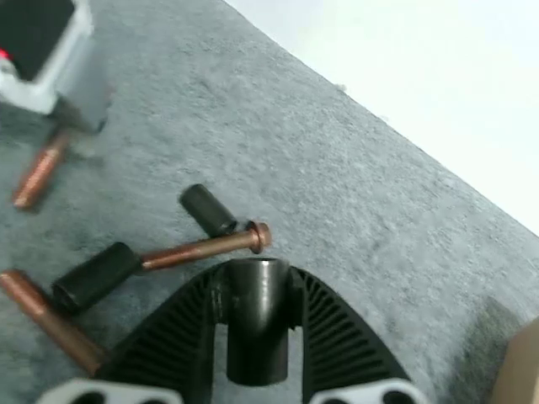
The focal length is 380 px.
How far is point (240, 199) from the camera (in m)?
0.256
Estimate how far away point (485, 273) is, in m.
0.306
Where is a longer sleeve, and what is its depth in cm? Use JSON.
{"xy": [94, 276], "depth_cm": 16.7}
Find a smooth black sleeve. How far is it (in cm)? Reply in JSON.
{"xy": [253, 324], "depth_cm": 11.4}
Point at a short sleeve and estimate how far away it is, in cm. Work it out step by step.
Location: (206, 209)
Endpoints: (187, 187), (228, 233)
Apparent size = √((228 - 187)² + (233 - 187)²) = 62 px
Actual size ≈ 3.7 cm
Depth = focal length · actual size / apparent size = 380 · 3.7 / 62 = 22.7 cm
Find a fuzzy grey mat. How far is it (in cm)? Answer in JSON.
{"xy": [337, 168], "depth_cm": 33.0}
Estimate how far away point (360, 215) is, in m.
0.296
